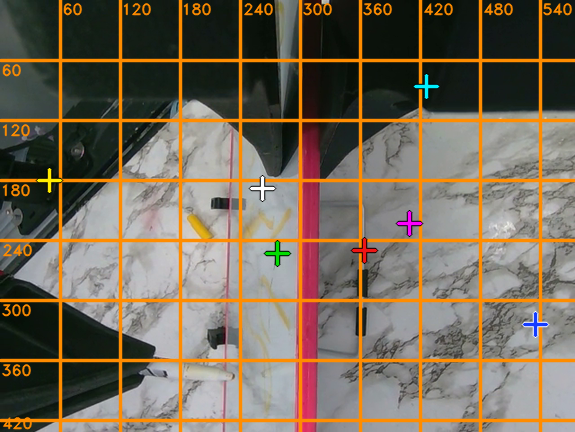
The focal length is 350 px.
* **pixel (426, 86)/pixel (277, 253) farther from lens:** Pixel (277, 253).
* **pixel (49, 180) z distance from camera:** 54.9 centimetres.
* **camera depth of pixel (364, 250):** 34.5 centimetres.
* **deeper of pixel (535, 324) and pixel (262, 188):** Pixel (535, 324).
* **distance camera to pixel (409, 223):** 33.1 centimetres.
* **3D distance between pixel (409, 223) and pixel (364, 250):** 5.0 centimetres.
